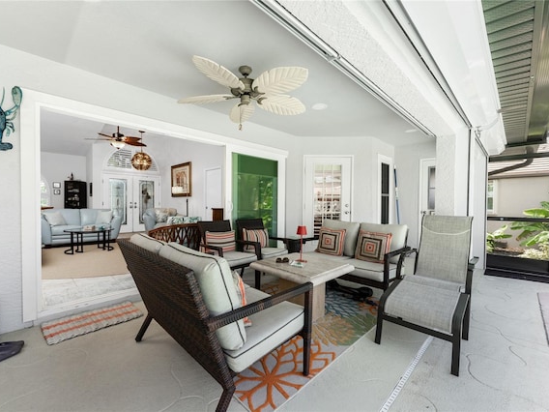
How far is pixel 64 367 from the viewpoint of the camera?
178 centimetres

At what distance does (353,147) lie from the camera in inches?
209

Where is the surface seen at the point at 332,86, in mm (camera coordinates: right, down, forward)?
(669, -1386, 2920)

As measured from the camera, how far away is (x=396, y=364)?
6.31 ft

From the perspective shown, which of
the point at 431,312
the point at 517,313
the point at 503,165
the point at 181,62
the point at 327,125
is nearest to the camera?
the point at 431,312

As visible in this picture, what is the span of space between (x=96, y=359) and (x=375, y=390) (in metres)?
2.06

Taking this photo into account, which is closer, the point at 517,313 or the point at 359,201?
the point at 517,313

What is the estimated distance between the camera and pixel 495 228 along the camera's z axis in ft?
18.1

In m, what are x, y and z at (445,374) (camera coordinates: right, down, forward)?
(1.20, 1.19, 1.82)

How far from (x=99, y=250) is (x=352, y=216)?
231 inches

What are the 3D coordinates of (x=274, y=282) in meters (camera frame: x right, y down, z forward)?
(0.00, 1.12, 3.62)

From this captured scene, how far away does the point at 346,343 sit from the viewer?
2175 millimetres

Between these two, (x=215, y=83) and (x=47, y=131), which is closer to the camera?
(x=215, y=83)

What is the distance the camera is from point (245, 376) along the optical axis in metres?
1.73

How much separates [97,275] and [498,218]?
7.23 metres

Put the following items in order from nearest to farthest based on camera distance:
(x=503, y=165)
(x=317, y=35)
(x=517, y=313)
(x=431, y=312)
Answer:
(x=317, y=35), (x=431, y=312), (x=517, y=313), (x=503, y=165)

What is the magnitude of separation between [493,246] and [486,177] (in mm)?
1627

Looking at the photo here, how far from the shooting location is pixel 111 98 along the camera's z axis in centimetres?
280

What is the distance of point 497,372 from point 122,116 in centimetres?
421

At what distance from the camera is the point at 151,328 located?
7.71 ft

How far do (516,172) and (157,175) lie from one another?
975cm

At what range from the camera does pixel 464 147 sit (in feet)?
11.8
